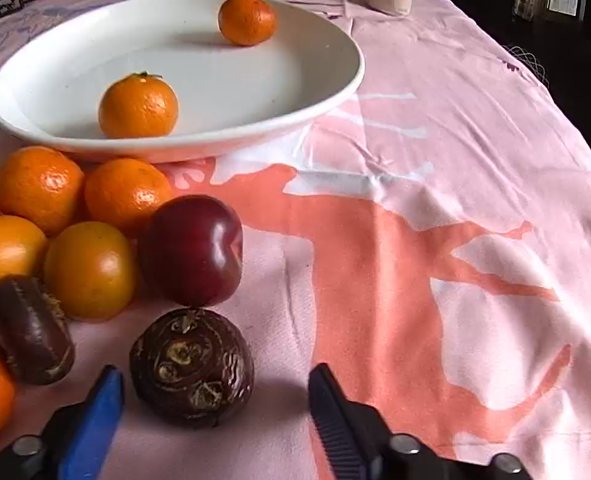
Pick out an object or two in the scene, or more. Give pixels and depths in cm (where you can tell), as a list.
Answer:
- plum (192, 250): 11.7 cm
- dark water chestnut (192, 366)

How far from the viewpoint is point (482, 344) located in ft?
0.460

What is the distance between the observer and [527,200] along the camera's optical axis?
0.206 meters

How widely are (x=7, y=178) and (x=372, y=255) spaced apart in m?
0.161

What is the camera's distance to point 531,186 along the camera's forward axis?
0.215 meters

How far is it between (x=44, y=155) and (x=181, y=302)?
0.286 ft

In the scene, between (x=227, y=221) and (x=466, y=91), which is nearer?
(x=227, y=221)

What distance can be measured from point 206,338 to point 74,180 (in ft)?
0.288

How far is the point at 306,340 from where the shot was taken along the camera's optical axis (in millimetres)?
134

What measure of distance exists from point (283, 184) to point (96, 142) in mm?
90

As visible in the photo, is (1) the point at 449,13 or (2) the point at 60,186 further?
(1) the point at 449,13

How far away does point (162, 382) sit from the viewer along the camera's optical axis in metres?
0.099

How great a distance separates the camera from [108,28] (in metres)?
0.269

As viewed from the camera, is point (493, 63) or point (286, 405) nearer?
point (286, 405)

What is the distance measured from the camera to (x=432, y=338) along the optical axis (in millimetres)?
140

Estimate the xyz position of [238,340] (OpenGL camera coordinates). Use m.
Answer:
(-0.017, -0.031, -0.113)

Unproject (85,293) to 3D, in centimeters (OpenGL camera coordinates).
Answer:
(-6.9, -1.7, -10.9)

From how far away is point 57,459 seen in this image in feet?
0.188
